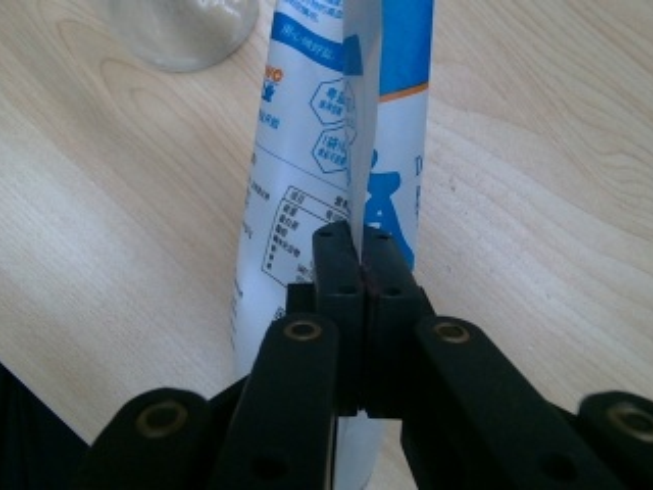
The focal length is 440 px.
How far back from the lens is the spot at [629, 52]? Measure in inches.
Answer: 9.6
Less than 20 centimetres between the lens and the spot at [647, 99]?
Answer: nope
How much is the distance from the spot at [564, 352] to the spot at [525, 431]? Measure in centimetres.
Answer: 20.3
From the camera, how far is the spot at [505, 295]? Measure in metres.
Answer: 0.228
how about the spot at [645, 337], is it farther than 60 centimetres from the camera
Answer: nope
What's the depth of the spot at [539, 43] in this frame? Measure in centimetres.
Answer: 23.9
